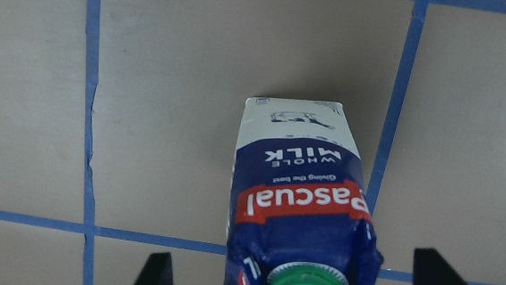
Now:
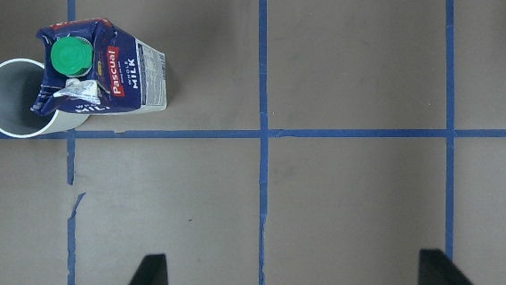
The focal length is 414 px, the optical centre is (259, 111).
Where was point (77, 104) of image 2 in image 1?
out of view
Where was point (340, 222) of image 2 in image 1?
[212, 114]
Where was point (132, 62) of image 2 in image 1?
out of view
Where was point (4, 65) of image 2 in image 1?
out of view
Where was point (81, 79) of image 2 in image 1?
out of view
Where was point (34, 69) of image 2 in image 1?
out of view
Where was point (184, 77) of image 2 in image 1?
out of view
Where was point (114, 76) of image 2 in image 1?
out of view
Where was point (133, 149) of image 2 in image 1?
out of view
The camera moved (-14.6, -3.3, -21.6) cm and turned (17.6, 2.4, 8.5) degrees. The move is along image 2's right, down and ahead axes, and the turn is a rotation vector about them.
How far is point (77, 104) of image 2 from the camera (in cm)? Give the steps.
In image 1: out of view, so can't triangulate
Estimated depth ≈ 33.2 cm
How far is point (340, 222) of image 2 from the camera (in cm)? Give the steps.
In image 1: (212, 114)
Lens distortion: small
Without the rotation = (212, 114) rotated by (-17.6, -2.4, -8.5) degrees = (202, 254)
Shift in x = 202 - 340 = -138 px
Pixels from centre = 202 - 259 = -57 px
Depth = (focal length × move right - pixels from centre × move ahead) / shift = (414 × (-14.6) - (-57) × (-21.6)) / (-138) = (-6044.4 - 1231.2) / (-138) = -7275.6 / (-138) = 52.7 cm
